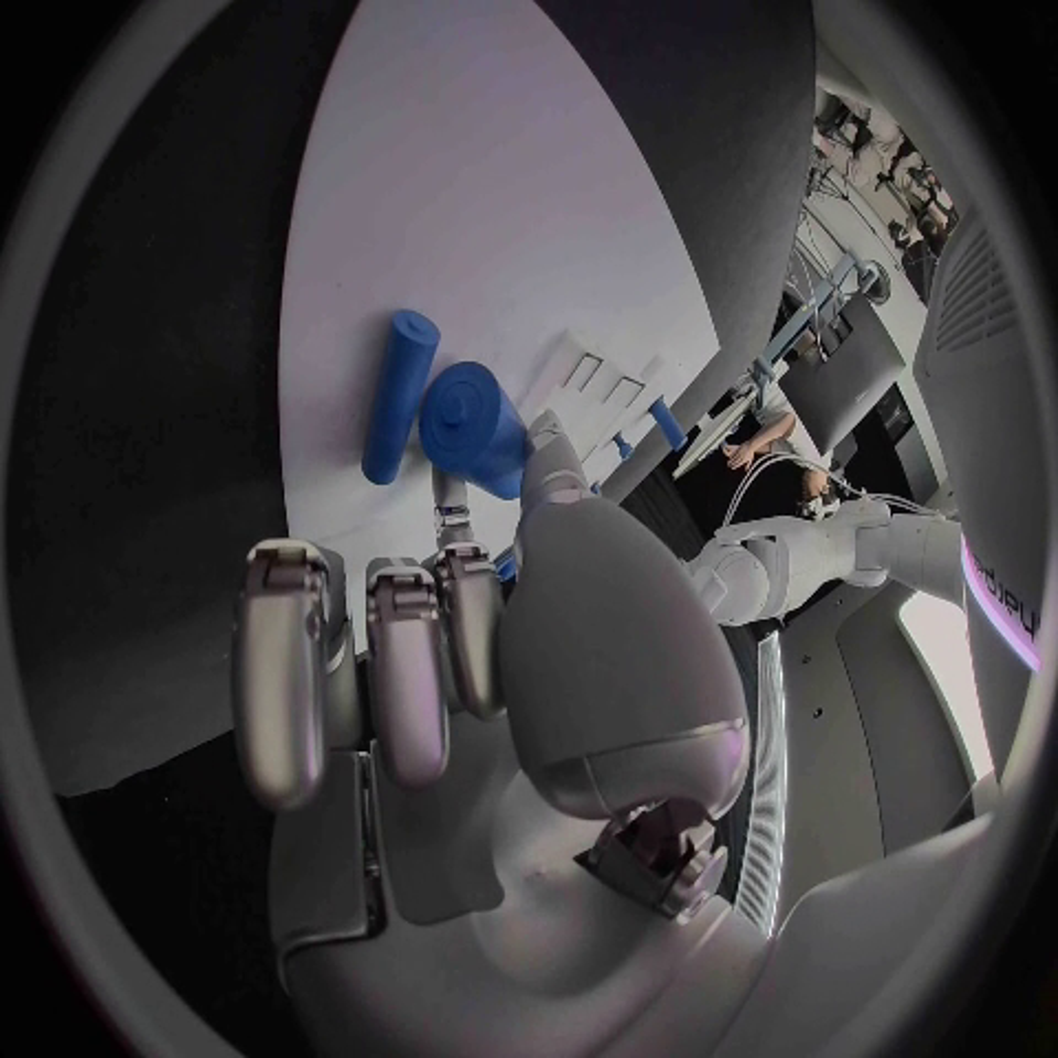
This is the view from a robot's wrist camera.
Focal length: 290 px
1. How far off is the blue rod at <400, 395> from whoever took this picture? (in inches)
3.0
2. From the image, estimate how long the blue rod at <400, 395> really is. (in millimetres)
49
